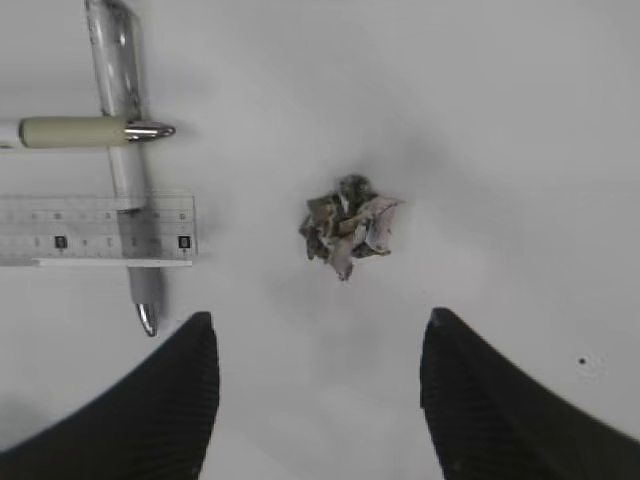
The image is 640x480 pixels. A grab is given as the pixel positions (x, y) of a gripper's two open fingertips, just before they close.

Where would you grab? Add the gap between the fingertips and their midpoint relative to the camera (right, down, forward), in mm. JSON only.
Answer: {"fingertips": [[280, 228], [425, 234]], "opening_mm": 58, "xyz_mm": [12, 4, 198]}

